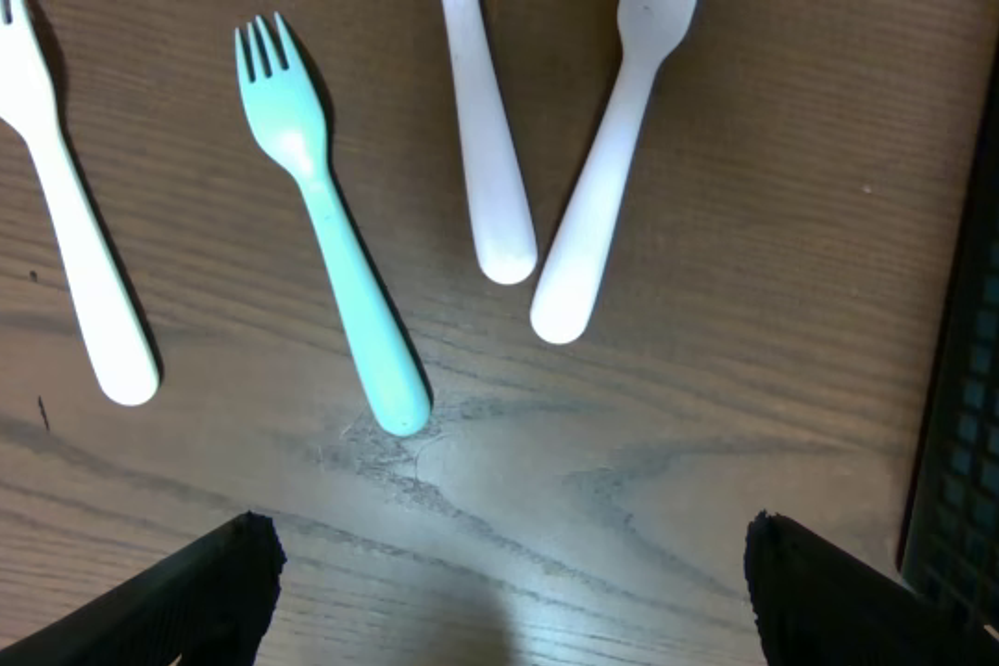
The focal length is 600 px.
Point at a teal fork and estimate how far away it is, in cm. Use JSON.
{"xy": [282, 104], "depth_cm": 20.7}
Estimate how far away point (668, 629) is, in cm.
25.4
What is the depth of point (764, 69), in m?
0.22
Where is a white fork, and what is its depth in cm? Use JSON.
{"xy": [2, 49], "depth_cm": 20.6}
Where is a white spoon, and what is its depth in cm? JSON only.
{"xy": [558, 297], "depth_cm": 22.4}
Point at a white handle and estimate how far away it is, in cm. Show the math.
Location: (499, 212)
Edges: (462, 145), (510, 136)
Apparent size = √((510 - 462)² + (145 - 136)²) = 49 px
Physical size ≈ 1.7 cm
Distance = focal length · physical size / apparent size = 600 · 1.7 / 49 = 20.8 cm
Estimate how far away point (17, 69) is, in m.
0.21
